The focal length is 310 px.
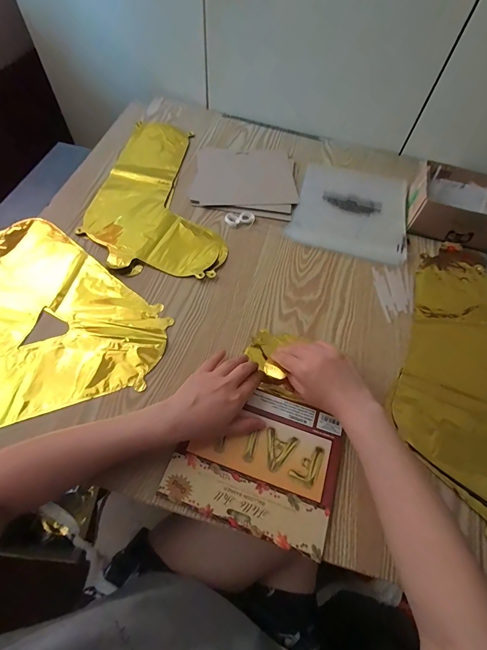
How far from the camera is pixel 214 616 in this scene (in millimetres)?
345

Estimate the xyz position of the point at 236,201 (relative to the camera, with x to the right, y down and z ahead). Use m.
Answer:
(-0.014, -0.230, 0.599)

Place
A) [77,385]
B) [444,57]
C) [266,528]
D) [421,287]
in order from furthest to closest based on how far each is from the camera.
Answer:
[444,57] → [421,287] → [77,385] → [266,528]

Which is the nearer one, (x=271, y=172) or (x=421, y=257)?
(x=421, y=257)

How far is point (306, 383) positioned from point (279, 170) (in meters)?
0.477

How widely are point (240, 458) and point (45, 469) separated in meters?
0.208

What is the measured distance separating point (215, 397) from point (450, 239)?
1.720 ft

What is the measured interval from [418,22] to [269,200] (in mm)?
403

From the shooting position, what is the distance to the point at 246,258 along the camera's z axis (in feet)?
1.781

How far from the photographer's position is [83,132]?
1039 millimetres

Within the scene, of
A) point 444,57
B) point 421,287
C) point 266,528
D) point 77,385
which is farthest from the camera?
point 444,57

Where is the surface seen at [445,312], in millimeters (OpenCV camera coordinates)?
(328, -19, 516)

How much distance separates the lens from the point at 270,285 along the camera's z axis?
0.521 m

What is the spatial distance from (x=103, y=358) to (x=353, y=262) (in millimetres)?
436

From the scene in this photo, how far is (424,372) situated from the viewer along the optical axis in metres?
0.455

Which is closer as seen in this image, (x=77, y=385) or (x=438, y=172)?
(x=77, y=385)

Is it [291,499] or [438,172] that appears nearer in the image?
[291,499]

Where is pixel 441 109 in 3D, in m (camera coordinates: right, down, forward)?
(0.398, -0.433, 0.656)

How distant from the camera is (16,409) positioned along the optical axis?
0.391m

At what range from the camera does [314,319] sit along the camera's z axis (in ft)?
1.617

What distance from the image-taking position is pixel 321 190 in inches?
25.11

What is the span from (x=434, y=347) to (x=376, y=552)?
0.972 feet

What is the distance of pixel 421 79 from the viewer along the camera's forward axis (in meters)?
0.646
